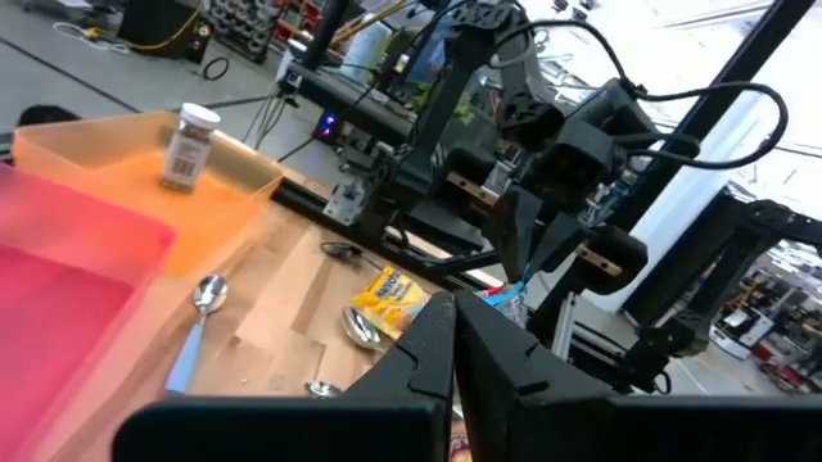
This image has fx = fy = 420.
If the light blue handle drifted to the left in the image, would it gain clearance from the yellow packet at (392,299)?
Yes
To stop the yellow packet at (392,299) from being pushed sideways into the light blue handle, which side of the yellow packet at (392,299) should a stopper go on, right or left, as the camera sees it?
Left
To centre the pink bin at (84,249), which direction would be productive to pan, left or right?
Left
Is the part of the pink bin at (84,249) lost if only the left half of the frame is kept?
No
